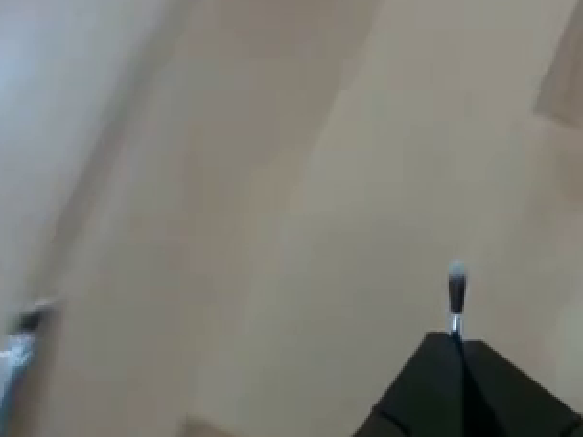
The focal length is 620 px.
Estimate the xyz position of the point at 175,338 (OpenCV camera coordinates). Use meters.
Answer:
(-0.026, 0.028, 0.149)

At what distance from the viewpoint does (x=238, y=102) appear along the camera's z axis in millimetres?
155

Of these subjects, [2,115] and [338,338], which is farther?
[2,115]

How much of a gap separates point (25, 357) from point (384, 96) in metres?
0.105

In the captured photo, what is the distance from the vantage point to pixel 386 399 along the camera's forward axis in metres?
0.077

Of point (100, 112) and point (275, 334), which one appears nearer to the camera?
point (275, 334)

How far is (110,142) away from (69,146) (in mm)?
10

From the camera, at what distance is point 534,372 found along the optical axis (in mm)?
126

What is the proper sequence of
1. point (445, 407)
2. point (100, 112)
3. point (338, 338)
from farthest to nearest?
point (100, 112) > point (338, 338) > point (445, 407)

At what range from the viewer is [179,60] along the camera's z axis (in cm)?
16.1

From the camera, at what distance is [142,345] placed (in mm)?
151

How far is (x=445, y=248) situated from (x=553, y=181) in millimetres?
28

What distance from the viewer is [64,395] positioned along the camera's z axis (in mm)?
154

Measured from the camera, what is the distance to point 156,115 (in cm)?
16.0

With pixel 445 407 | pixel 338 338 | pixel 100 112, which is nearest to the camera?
pixel 445 407

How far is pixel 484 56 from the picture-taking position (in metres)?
0.141

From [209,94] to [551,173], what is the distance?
0.272 ft

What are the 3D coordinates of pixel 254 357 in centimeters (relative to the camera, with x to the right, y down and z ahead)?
(-0.8, 3.2, 14.3)

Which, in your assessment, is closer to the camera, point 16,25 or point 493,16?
point 493,16

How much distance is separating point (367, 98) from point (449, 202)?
0.031 m

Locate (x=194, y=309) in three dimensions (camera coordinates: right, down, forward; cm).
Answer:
(-2.2, 2.1, 14.9)

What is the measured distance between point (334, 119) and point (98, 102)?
59 mm

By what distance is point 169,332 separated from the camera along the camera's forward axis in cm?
15.0
